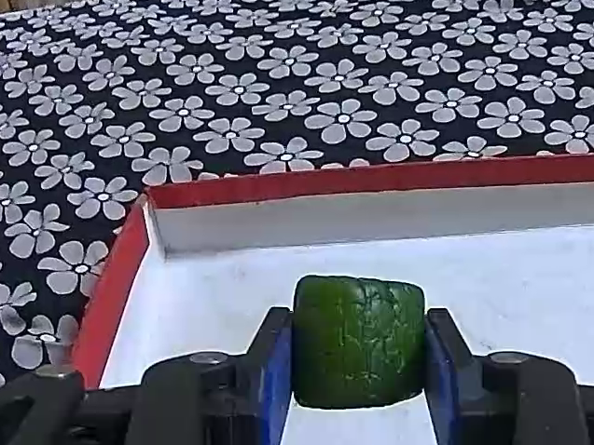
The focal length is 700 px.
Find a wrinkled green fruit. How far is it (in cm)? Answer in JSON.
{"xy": [356, 330], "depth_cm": 14.0}
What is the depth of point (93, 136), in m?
0.387
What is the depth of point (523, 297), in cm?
26.3
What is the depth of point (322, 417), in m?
0.223
